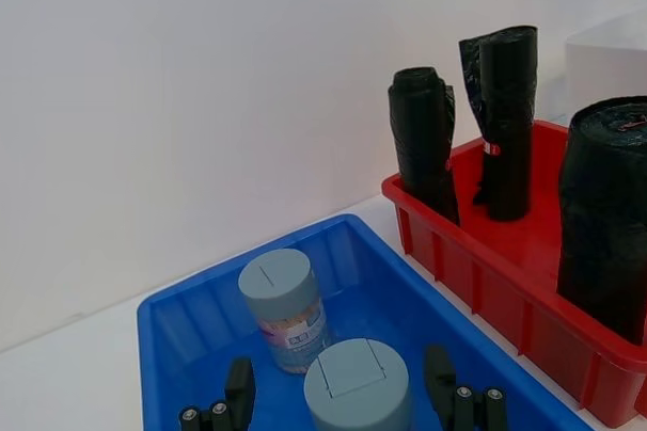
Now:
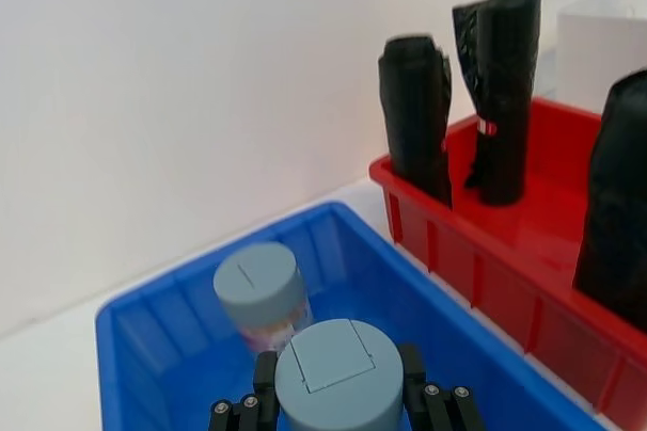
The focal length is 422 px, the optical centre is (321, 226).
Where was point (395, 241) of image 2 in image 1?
[406, 252]
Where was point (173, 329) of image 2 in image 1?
[202, 324]
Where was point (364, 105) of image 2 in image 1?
[381, 127]
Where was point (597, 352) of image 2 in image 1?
[577, 351]
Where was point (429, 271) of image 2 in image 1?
[436, 280]
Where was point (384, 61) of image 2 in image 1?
[393, 90]
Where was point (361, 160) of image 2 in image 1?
[378, 178]
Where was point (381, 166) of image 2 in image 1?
[392, 184]
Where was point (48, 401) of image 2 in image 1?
[92, 385]
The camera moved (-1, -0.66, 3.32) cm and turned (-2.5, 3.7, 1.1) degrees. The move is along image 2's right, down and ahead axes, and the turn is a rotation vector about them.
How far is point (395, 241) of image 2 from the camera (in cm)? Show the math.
In image 1: (406, 252)
Lens distortion: small
Without the rotation = (406, 252) rotated by (2.5, -3.7, -1.1) degrees = (378, 232)
Shift in x = 378 - 395 = -17 px
Pixels from centre = 378 - 321 = 57 px
Depth = (focal length * move right - pixels from centre * move ahead) / shift = (422 * (-1) - 57 * 3.32) / (-17) = (-422 - 189.24) / (-17) = -611.24 / (-17) = 36.0 cm
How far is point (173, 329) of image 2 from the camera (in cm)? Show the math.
In image 1: (202, 324)
Lens distortion: small
Without the rotation = (202, 324) rotated by (2.5, -3.7, -1.1) degrees = (175, 309)
Shift in y = 309 - 329 = -20 px
Pixels from centre = 309 - 226 = 83 px
Depth = (focal length * move down - pixels from centre * move ahead) / shift = (422 * (-0.66) - 83 * 3.32) / (-20) = (-278.52 - 275.56) / (-20) = -554.08 / (-20) = 27.7 cm
